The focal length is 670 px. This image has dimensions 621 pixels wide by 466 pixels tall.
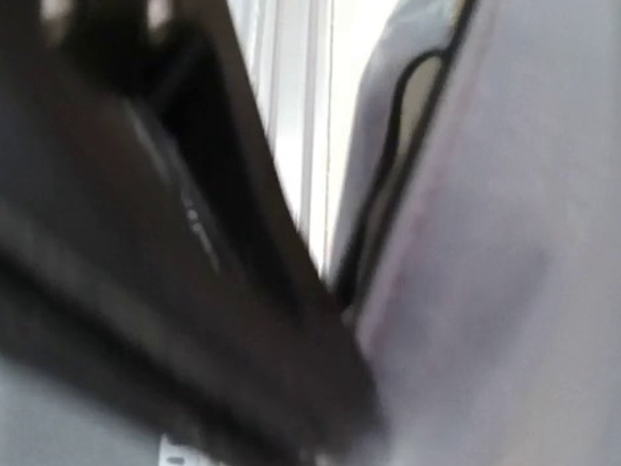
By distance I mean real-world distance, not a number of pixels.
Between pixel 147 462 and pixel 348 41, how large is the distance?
0.878 ft

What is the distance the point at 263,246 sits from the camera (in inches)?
3.51

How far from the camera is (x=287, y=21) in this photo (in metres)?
0.39

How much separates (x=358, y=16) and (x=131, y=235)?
0.30 meters

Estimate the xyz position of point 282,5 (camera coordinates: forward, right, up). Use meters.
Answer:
(0.400, -0.017, 0.138)

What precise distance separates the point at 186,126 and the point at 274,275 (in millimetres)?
25

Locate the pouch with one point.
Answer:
(554, 276)

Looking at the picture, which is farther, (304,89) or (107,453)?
(107,453)

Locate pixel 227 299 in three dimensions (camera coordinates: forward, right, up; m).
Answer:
(0.073, -0.009, -0.007)

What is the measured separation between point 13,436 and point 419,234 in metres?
0.56

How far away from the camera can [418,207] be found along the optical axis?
0.09m

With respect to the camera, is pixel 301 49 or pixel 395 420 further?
pixel 301 49

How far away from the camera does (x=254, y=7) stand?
0.42 meters

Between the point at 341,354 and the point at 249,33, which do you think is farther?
the point at 249,33

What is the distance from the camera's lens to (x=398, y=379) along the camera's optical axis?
0.292 feet

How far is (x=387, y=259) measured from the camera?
0.09 meters

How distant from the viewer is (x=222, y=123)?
9.4cm

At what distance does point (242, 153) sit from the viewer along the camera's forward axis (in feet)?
0.31
